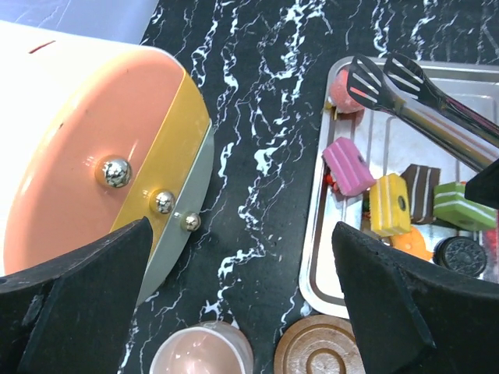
Operator: If the gripper were directly over the pink sweet at (x=344, y=159) but should be over the pink cup at (x=208, y=347), which way should it shift to correct the error, left or right? Format: JSON
Robot: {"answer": "left"}
Operator: Is a rightward sweep from the image centre the one that risks meeting the tray at (x=380, y=135)? Format: JSON
Robot: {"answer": "yes"}
Operator: If this photo were printed on thin paper and viewed through the back against a light, would the pink sweet at (x=344, y=159) appear to the right or left of the pink cup at (x=208, y=347)? Format: JSON
Robot: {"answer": "left"}
Operator: If you cut the picture in two and binned the half with the part of the tray at (x=380, y=135), which half, left or right, did you bin? Format: JSON
Robot: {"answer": "right"}
